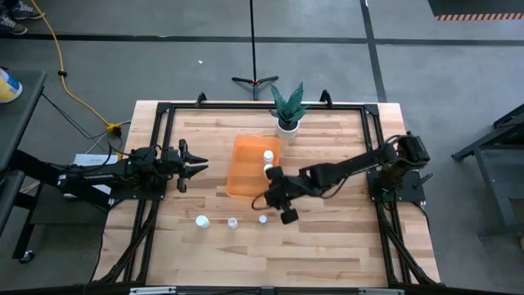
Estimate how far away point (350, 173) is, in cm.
69.3
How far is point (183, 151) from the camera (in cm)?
90.6
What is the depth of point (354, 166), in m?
0.691
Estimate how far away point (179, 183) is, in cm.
83.2
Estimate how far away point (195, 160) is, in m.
0.905
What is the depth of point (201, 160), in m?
0.902
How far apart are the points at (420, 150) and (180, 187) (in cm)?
69.4
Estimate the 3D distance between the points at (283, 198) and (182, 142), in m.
0.394
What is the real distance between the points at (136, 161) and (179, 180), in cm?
14.1
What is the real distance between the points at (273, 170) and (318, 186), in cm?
18.3
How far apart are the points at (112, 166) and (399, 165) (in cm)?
87.1
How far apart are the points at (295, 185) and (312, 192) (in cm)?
5.0
